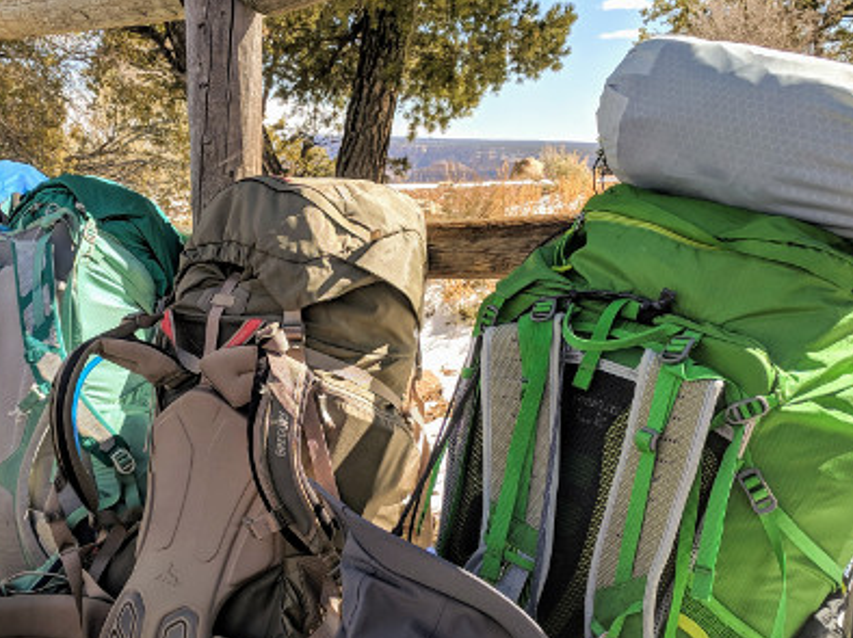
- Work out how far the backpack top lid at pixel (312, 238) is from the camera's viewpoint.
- 102.8 centimeters
